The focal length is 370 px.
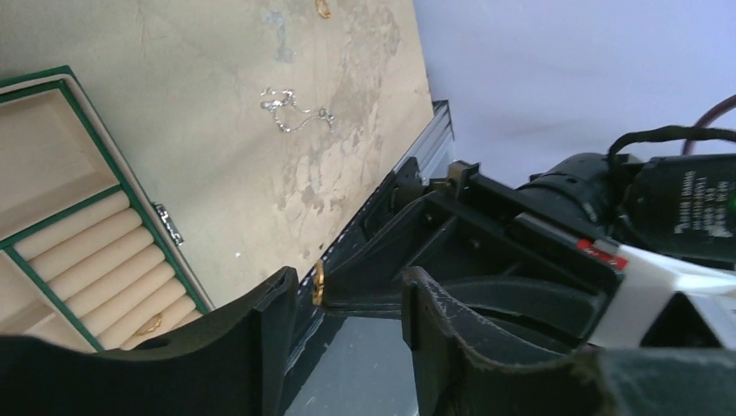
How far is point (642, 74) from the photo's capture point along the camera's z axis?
1.976 ft

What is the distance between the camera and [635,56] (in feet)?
1.940

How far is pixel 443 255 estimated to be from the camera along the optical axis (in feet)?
0.602

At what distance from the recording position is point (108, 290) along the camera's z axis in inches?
9.43

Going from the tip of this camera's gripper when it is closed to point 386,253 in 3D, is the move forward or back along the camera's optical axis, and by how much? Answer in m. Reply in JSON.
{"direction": "forward", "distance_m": 0.040}

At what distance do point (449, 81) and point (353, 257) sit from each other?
2.229 ft

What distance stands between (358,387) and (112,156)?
52.0 cm

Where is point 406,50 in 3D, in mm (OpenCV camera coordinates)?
(58, -284, 655)

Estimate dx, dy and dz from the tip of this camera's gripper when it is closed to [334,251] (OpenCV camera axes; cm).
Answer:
(-4.7, 3.2, 38.1)

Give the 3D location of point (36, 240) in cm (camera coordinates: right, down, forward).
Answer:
(-18.8, 1.6, 20.5)

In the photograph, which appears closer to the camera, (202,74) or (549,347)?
(549,347)

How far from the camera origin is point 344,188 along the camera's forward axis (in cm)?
53.8

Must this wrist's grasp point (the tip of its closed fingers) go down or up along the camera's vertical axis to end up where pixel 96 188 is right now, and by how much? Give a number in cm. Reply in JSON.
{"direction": "up", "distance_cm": 4.0}

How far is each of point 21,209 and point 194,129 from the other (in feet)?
0.499

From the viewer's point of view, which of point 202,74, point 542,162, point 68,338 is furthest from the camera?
point 542,162

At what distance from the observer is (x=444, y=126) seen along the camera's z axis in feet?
2.661

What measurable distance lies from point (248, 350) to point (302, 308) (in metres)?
0.411

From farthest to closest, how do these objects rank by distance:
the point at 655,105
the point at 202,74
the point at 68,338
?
the point at 655,105
the point at 202,74
the point at 68,338

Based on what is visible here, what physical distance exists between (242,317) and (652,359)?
3.17 inches

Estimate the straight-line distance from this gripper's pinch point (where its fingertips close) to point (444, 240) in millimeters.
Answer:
60

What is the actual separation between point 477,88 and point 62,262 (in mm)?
724

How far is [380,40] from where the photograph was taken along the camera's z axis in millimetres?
583

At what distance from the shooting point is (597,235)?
162 mm

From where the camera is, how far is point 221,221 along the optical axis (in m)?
0.370

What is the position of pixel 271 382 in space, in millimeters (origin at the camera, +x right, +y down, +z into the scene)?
(-29, 48, 103)

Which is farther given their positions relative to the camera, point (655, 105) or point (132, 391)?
point (655, 105)

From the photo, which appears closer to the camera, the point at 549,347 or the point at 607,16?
the point at 549,347
